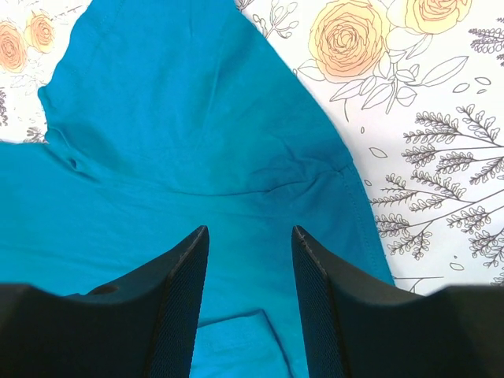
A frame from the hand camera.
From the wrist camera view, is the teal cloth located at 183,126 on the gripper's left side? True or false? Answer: True.
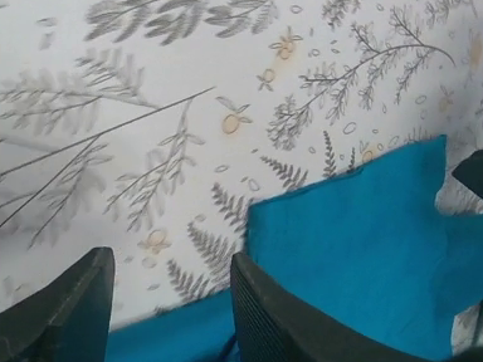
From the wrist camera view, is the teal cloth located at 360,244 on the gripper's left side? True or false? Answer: False.
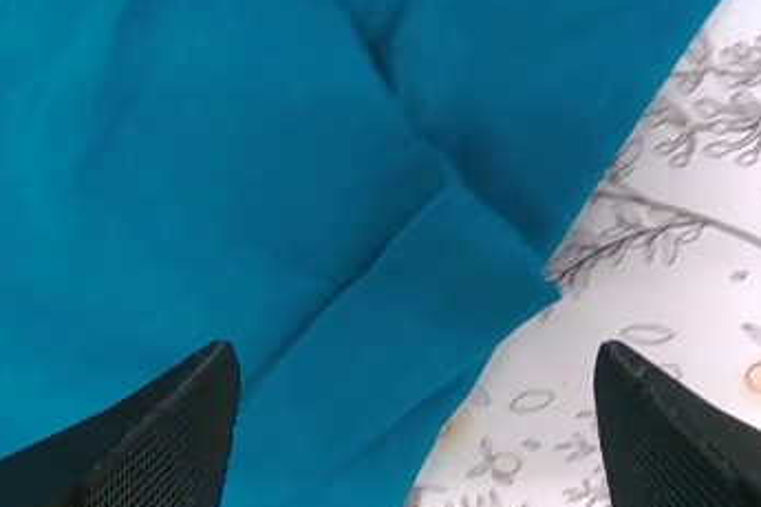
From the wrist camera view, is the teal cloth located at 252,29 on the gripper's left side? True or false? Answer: True.
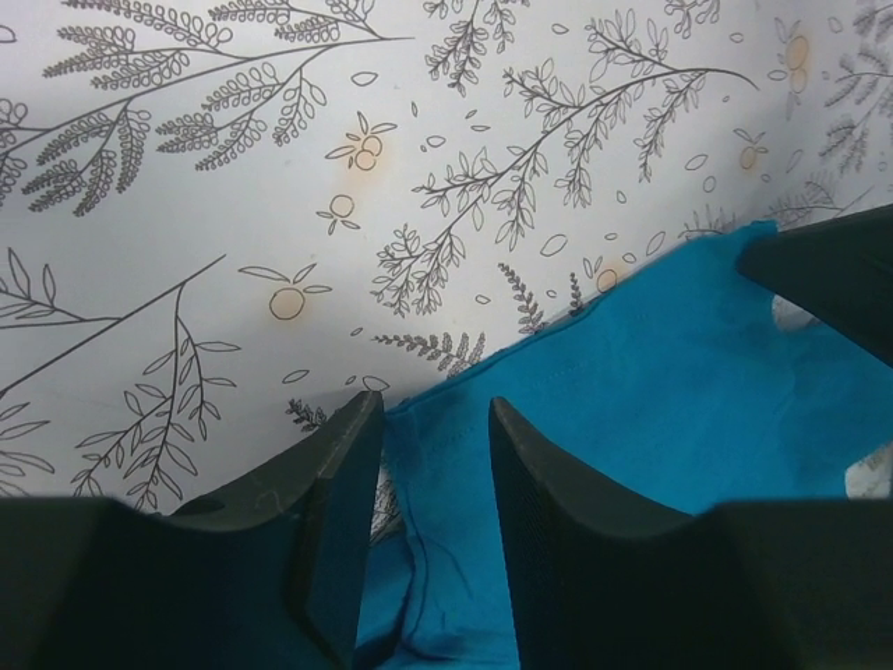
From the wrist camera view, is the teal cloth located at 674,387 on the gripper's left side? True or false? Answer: False.
